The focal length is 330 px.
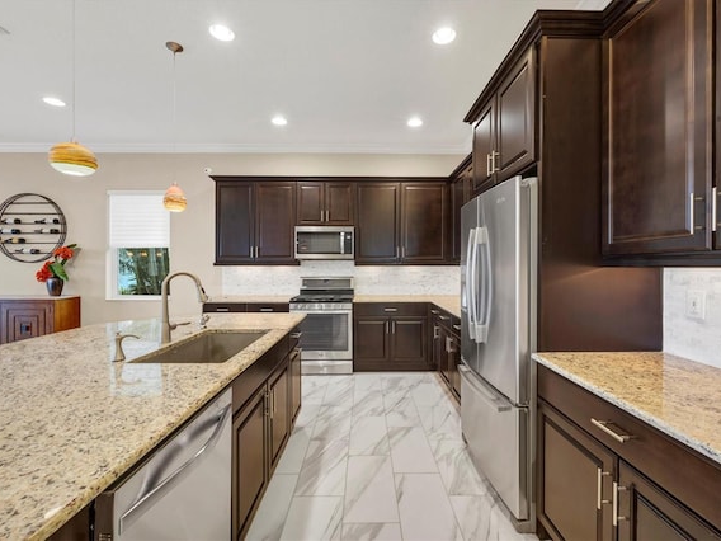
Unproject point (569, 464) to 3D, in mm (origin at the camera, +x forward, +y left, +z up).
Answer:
(1349, -862, -798)

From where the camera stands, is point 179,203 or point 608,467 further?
point 179,203

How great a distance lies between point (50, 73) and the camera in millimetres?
3014

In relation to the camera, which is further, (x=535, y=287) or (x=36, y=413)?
(x=535, y=287)

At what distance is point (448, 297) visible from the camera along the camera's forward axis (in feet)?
14.5

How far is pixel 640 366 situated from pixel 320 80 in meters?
3.12

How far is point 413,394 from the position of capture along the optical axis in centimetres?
343

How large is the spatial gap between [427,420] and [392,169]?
332 centimetres

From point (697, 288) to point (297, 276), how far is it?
4.04 metres

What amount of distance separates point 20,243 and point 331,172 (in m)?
4.36

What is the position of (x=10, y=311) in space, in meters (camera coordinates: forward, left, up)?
(4.19, 4.25, -0.51)

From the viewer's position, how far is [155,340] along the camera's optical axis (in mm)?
1829

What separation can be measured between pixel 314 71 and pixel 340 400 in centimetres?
305

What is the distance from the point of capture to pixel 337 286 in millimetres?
4624

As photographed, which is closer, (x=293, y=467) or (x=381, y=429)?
(x=293, y=467)

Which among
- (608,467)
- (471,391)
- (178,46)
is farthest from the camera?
(178,46)

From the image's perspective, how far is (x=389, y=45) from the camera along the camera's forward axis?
8.33 feet

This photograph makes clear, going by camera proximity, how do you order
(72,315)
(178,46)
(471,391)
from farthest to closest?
(72,315)
(178,46)
(471,391)

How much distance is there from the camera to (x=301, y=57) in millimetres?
2713

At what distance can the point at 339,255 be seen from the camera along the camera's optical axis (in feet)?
13.9

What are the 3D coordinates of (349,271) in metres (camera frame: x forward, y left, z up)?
(4.69, 0.14, -0.01)

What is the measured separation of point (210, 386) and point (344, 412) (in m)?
2.14

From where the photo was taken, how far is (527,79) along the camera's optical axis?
1.66 metres
